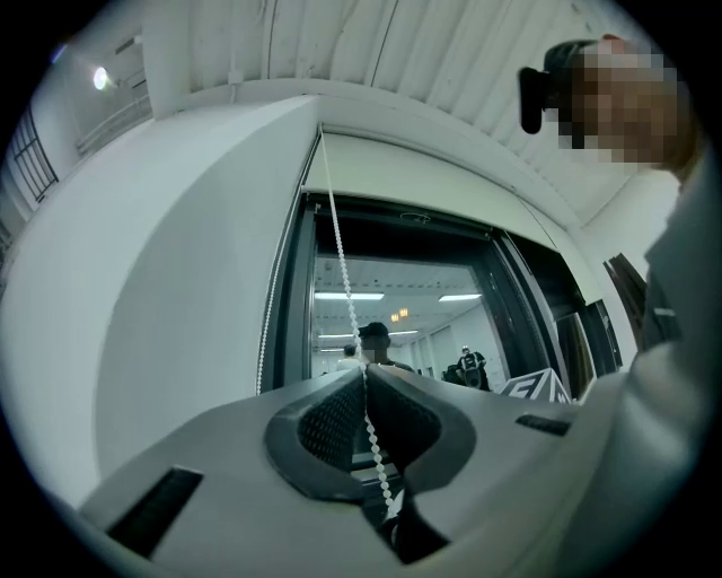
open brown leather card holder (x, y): no open brown leather card holder visible
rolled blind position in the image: (440,180)
